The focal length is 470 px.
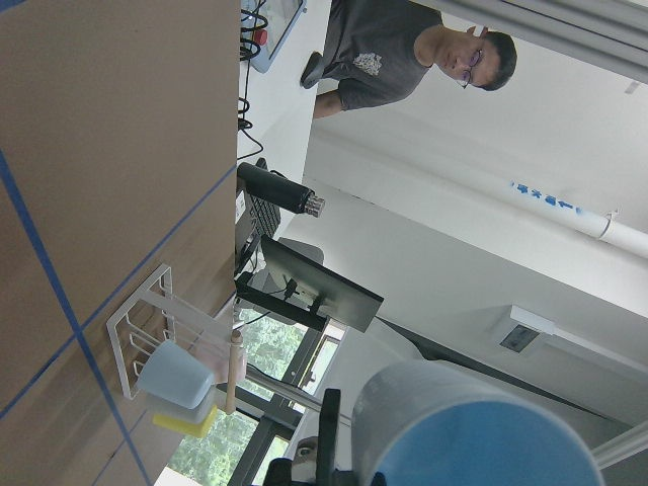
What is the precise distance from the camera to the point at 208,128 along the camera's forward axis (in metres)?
0.70

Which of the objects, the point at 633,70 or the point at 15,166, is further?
the point at 633,70

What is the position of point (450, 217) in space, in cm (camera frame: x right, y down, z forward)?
(66.3, -15.1, 249.0)

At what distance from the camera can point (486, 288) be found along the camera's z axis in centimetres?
256.6

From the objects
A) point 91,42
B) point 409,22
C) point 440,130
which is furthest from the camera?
point 440,130

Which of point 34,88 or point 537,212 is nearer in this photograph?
point 34,88

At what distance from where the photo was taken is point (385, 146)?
8.665 feet

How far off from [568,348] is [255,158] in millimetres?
2160

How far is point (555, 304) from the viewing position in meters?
2.45

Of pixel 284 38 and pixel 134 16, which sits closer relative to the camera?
pixel 134 16

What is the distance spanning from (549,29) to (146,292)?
614 mm

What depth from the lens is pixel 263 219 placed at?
1.45m

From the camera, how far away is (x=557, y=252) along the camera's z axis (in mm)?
2441

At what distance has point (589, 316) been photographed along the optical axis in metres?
2.42

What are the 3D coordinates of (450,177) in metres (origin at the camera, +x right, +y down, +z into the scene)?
(0.690, -0.374, 2.589)

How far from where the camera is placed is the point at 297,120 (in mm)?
1428

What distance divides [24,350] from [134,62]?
0.33 m

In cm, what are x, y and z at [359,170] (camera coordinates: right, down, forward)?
(19.6, -41.6, 260.7)

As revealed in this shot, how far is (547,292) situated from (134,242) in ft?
7.46

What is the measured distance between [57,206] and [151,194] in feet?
0.54

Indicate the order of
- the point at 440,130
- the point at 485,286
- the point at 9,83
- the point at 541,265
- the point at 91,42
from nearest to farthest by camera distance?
the point at 9,83 → the point at 91,42 → the point at 541,265 → the point at 485,286 → the point at 440,130

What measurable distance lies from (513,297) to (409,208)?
0.74 metres

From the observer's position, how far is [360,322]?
131.2 centimetres
